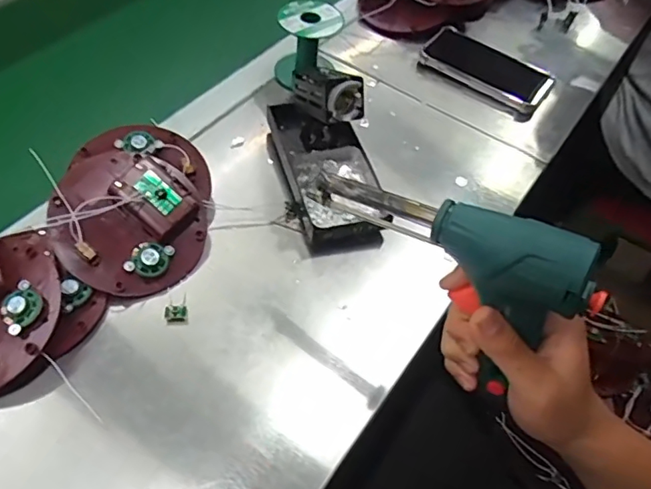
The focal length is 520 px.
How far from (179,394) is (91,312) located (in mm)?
210

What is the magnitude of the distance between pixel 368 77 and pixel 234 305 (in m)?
0.303

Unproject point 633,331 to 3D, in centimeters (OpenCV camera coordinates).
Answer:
(43.5, 12.4, 75.4)

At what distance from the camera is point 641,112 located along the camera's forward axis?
2.754 ft

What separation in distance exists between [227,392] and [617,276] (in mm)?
1323

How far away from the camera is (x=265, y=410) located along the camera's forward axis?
22.24 inches

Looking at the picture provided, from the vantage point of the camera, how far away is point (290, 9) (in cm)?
57.4

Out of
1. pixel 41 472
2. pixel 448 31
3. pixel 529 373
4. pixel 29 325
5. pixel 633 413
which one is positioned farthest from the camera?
pixel 633 413

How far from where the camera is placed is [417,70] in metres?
0.650

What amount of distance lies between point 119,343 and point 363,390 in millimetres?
267

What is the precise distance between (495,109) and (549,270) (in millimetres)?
387

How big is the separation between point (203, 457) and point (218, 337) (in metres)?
0.134

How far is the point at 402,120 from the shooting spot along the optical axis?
23.02 inches

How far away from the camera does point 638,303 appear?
1.542m

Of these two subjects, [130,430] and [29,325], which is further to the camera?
[130,430]

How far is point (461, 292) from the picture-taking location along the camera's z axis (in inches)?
13.25

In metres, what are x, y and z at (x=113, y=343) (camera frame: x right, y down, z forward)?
(-0.231, 0.108, 0.547)

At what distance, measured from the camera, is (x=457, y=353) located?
0.358 metres

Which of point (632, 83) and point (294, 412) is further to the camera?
point (632, 83)

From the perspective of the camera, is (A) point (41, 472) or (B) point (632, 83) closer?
(A) point (41, 472)

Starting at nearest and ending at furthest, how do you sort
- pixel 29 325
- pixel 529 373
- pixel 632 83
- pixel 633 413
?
pixel 529 373
pixel 29 325
pixel 633 413
pixel 632 83

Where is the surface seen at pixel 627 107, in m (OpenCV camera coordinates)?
(0.467, -0.209, 0.853)

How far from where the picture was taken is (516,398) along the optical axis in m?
0.318
